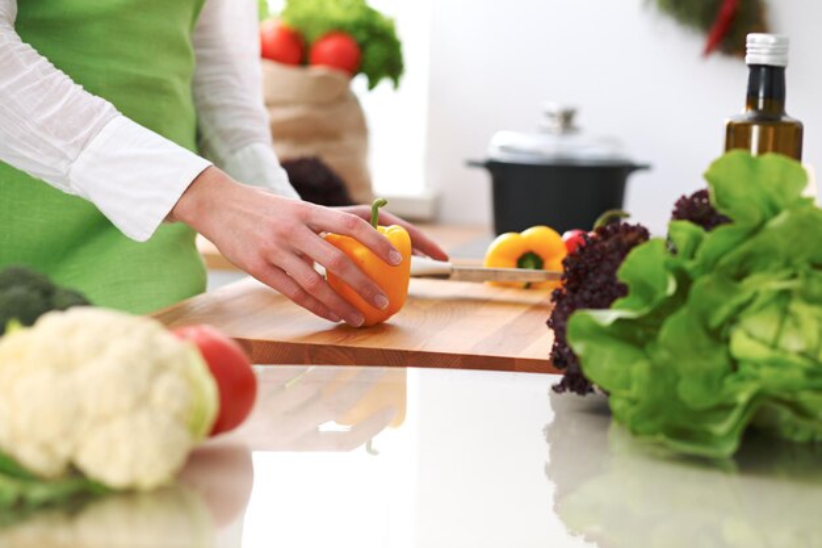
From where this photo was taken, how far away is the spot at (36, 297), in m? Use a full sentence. The spot at (36, 297) has a depth from the camera of 1.73 m.
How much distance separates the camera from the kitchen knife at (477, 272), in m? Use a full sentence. The estimated depth of the kitchen knife at (477, 272) from the camera is 2.38 m.
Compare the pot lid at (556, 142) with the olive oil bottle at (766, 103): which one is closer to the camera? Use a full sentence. Between the olive oil bottle at (766, 103) and the pot lid at (556, 142), the nearer to the camera turns out to be the olive oil bottle.
